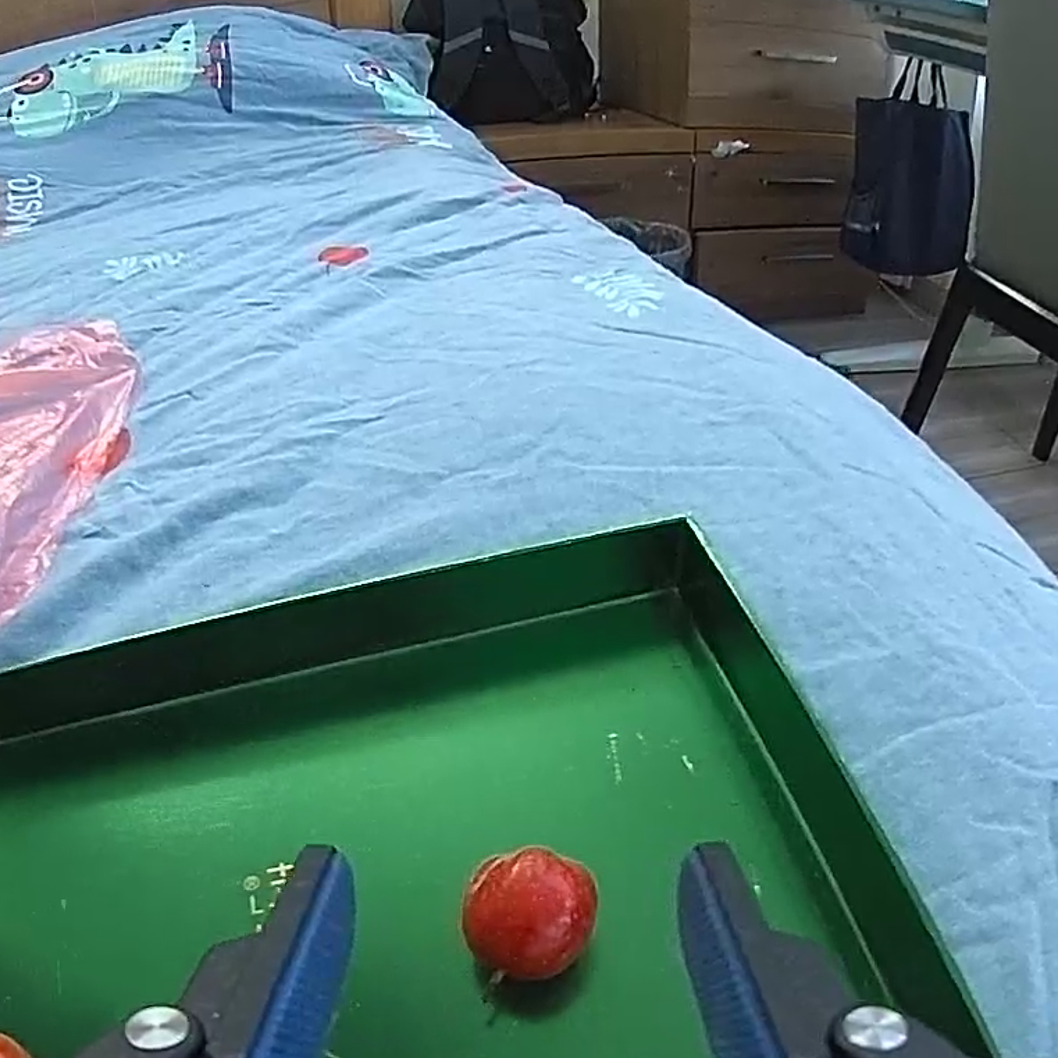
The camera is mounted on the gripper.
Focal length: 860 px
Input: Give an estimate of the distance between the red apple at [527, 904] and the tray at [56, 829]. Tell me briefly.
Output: Straight line: 0.159 m.
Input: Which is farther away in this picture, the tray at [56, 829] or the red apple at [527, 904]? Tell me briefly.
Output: The tray.
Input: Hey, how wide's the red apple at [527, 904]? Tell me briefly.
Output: 0.032 m wide.
